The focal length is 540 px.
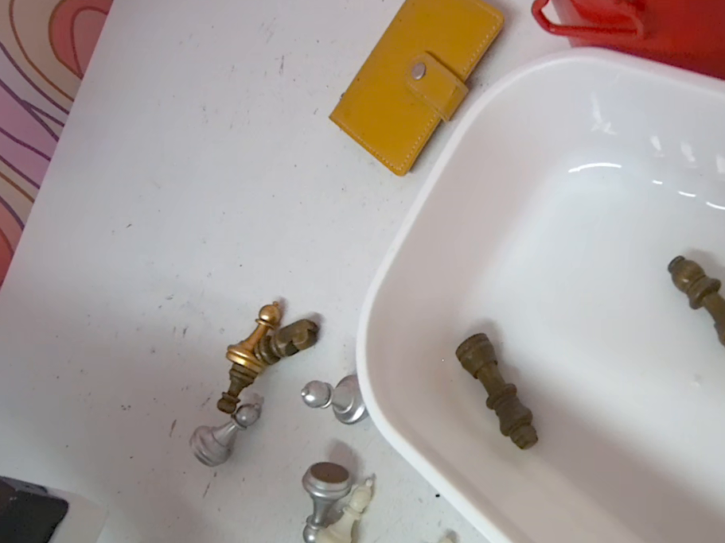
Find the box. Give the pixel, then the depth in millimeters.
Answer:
(471, 167), 244 millimeters

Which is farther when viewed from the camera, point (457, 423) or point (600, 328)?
point (457, 423)

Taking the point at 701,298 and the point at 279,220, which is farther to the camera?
the point at 279,220

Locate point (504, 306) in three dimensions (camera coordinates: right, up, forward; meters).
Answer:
(0.074, -0.017, 0.266)

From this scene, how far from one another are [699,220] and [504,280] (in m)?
0.099

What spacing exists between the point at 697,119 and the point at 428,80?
17.4 cm

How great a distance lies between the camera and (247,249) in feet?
1.366

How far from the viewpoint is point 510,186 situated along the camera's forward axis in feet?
0.849

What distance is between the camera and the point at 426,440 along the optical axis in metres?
0.214

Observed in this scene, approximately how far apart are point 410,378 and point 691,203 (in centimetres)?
15.0

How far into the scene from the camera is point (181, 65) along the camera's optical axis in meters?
0.549

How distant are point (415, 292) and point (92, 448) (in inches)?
12.94

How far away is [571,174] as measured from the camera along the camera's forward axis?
0.258m

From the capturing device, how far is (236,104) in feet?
1.561

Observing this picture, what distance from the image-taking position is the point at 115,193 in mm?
553

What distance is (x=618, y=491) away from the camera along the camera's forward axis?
206mm

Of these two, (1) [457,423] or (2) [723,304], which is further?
(1) [457,423]

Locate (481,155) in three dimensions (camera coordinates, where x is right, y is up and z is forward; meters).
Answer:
(0.056, 0.049, 0.243)
